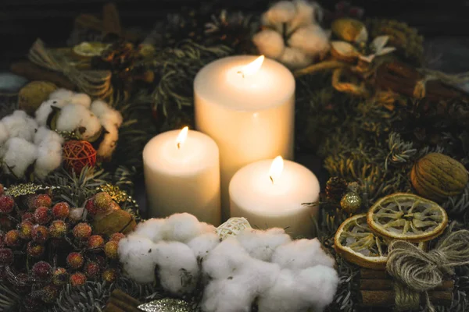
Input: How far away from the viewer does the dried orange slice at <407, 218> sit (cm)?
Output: It's roughly 62.7 cm from the lens.
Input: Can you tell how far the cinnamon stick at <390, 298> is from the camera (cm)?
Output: It's about 59.3 cm away.
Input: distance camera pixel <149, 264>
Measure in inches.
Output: Approximately 23.2 in.
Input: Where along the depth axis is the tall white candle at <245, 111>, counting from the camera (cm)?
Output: It's about 70.8 cm away.
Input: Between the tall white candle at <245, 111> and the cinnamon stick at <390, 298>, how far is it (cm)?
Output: Around 18.5 cm.
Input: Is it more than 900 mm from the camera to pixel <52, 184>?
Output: Nope
